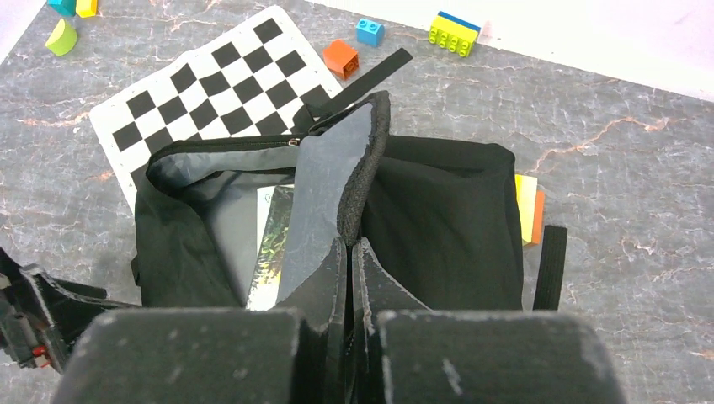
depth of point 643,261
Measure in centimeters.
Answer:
Approximately 43 centimeters.
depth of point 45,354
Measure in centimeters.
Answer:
Approximately 33 centimeters.
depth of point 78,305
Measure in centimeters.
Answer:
Approximately 33 centimeters.
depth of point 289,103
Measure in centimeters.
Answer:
Approximately 52 centimeters.
